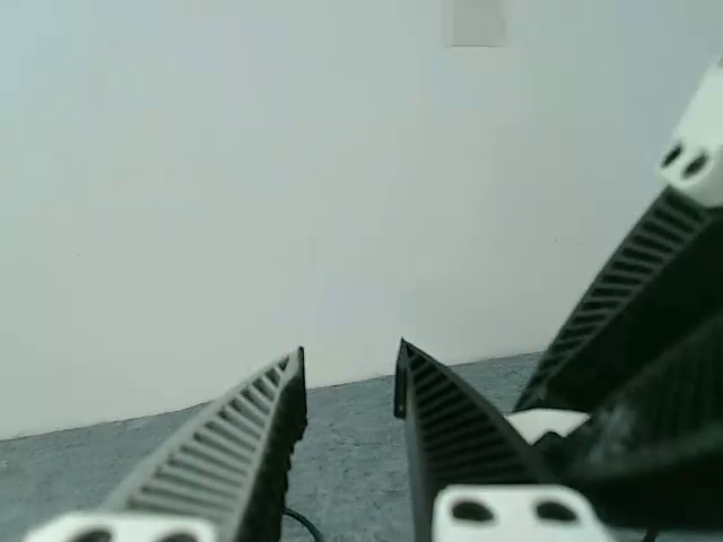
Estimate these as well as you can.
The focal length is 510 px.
Comparing the point at (417, 344) with the point at (140, 226), the object at greater depth is the point at (417, 344).
The point at (362, 331) is at a depth of 552 millimetres.
Measured from the camera, the point at (463, 492) is 78 millimetres away.
The 3D distance between the point at (153, 418) and the point at (140, 226) comes to 203 millimetres.
